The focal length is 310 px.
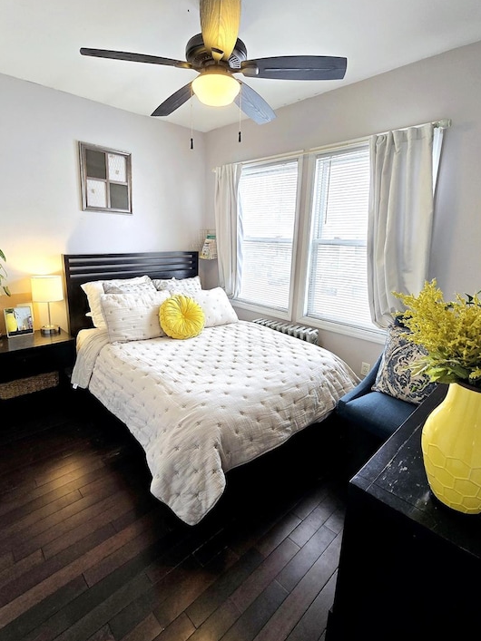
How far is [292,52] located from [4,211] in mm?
2475

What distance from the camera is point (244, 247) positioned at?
11.5ft

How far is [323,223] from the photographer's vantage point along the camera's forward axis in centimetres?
280

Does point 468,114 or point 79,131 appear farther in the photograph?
point 79,131

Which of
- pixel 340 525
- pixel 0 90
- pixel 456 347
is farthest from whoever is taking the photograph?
pixel 0 90

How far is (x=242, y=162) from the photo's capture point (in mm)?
3225

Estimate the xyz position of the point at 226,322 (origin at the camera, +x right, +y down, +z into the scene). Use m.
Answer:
(-0.14, 0.00, 3.04)

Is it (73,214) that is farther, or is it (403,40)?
(73,214)

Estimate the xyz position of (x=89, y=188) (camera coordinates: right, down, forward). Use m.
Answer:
(-1.43, -1.26, 2.83)

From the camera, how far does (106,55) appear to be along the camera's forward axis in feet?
4.53

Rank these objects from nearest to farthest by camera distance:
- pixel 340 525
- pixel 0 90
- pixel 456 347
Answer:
pixel 456 347, pixel 340 525, pixel 0 90

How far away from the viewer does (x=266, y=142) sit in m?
3.03

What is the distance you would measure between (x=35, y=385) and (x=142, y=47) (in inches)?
105

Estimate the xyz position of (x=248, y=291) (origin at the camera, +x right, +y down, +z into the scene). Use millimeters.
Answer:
(82, -352, 3577)

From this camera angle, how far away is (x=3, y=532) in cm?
161

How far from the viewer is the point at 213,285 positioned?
3.96 meters

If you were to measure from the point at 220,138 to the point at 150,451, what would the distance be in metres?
3.33

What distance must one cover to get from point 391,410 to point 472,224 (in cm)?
130

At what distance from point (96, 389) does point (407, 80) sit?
10.2 feet

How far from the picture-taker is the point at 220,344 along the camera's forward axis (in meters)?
2.50

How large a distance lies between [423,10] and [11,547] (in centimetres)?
344

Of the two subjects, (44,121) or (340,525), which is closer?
(340,525)

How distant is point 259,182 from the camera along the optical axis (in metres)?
3.23
